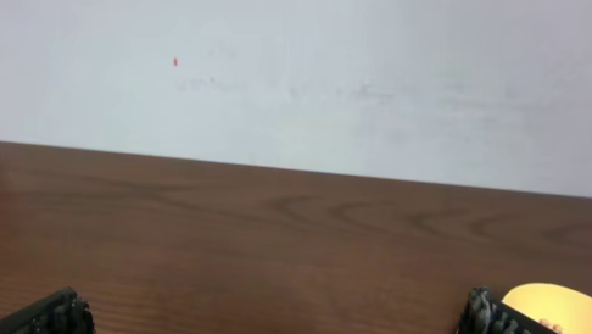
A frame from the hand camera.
Which object lies further away from the lens, the spot at x=81, y=112 or the spot at x=451, y=20?

The spot at x=81, y=112

How far into the scene is the spot at x=504, y=260, counting from the camera?

Around 51.9 cm

Could you estimate how far the spot at x=128, y=113 is from the camera?

Around 62.3 cm

For this image, determine the depth of the spot at x=290, y=218.

Around 55.3 cm

Are the camera and the spot at x=141, y=81 separated by more than 70 cm?

No

Compute the norm of the vector from the spot at x=504, y=260 to the spot at x=81, y=112.

Around 66.3 cm

